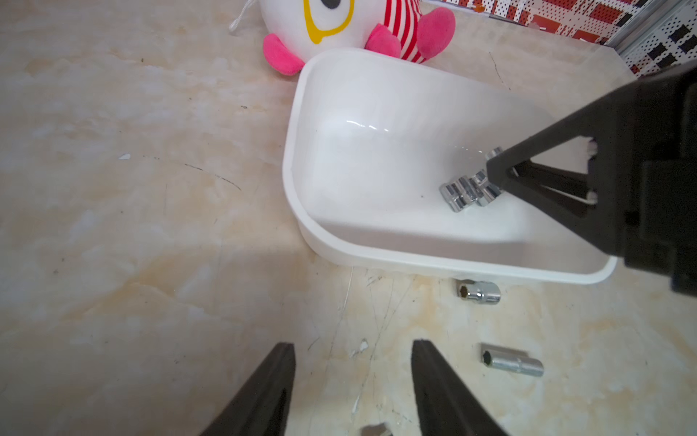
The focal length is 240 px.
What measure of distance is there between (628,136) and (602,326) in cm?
21.9

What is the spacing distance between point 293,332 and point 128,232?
130mm

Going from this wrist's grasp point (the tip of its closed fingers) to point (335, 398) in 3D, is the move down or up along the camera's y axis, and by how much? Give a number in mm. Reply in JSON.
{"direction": "down", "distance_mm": 60}

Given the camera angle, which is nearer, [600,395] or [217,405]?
[217,405]

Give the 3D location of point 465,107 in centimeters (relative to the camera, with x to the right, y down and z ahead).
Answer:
(11.1, -9.8, 23.8)

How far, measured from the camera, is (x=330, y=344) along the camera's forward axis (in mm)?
169

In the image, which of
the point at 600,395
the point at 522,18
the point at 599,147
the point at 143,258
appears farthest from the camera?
the point at 522,18

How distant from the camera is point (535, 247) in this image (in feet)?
0.759

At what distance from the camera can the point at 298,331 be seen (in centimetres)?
16.8

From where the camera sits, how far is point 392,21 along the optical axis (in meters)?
0.254

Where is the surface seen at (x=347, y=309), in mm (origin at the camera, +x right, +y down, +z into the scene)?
(-3, 65, 181)

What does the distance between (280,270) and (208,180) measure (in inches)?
3.58

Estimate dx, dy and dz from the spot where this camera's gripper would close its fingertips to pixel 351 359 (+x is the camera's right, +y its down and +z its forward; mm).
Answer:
(0, 43, 73)

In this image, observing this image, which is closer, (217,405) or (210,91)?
(217,405)

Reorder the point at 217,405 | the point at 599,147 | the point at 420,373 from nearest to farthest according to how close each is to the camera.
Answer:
1. the point at 420,373
2. the point at 599,147
3. the point at 217,405

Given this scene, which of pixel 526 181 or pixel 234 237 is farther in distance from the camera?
pixel 234 237

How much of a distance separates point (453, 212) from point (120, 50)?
0.343 m

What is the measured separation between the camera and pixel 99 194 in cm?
17.4

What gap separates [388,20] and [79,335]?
339mm

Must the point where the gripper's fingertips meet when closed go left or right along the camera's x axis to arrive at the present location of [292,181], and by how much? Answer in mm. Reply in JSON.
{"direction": "left", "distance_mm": 33}

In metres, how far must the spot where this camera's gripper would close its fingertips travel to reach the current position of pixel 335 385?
0.085

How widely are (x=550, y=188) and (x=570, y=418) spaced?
6.68 inches

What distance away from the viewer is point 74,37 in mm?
221

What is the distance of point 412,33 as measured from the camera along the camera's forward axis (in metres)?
0.267

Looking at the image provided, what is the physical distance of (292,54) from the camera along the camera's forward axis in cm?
23.2

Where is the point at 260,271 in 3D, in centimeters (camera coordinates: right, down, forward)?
(-6.6, 3.8, 17.8)

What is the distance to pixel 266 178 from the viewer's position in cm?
20.9
